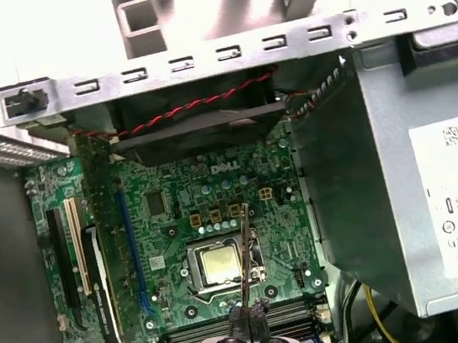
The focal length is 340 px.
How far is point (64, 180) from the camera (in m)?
0.305
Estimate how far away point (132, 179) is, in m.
0.306
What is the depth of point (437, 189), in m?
0.168
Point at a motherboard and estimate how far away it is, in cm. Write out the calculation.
Position in the image: (140, 242)
Edges: (46, 263), (310, 219)
Apparent size = √((310 − 46)² + (263 − 219)²) = 268 px
Real size ≈ 24.6 cm
Depth = focal length × real size ÷ apparent size = 340 × 24.6 ÷ 268 = 31.2 cm
